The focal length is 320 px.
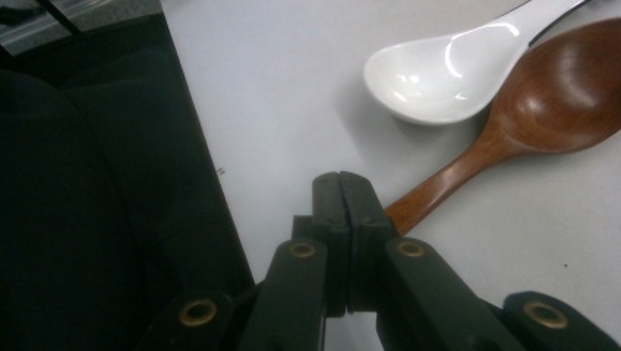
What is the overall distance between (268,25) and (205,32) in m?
0.03

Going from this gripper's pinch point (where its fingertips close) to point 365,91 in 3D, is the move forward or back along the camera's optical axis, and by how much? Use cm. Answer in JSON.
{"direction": "forward", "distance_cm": 2.3}

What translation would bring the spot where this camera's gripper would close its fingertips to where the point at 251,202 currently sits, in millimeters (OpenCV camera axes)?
(-32, 4, 12)

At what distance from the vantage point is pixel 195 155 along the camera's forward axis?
0.18 meters

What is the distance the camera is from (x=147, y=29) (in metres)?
0.28

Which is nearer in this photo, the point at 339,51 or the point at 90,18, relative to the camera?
the point at 339,51

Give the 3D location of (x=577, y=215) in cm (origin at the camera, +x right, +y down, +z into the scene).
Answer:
(9.5, 1.4, 11.3)

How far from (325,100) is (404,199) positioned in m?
0.06

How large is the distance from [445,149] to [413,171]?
16 mm

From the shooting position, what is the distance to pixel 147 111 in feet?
0.66

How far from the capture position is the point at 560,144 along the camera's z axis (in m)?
0.11

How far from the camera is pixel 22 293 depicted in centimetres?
12.6

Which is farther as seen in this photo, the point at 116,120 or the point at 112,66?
the point at 112,66

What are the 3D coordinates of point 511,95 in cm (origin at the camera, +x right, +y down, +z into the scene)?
(7.2, -2.9, 11.3)

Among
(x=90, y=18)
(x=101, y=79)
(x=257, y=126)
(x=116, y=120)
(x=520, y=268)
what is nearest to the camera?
(x=520, y=268)

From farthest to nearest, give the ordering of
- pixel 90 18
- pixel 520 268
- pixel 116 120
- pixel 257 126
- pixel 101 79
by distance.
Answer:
pixel 90 18
pixel 101 79
pixel 116 120
pixel 257 126
pixel 520 268

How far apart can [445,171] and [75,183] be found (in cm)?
17.3

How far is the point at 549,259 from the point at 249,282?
0.342 feet

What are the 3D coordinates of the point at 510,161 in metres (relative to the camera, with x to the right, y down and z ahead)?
(0.076, -0.005, 0.121)

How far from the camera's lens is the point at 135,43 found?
0.27 meters

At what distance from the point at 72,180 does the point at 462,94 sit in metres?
0.18

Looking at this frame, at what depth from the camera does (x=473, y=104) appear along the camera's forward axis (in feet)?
0.37

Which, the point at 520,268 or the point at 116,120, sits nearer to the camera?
the point at 520,268

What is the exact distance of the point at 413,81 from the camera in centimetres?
12.3

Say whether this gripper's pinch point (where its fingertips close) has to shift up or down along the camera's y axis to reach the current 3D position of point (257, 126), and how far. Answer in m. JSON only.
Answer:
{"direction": "up", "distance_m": 0.027}

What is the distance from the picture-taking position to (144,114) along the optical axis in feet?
0.66

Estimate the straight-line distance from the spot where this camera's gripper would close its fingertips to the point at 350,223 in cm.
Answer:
3.6
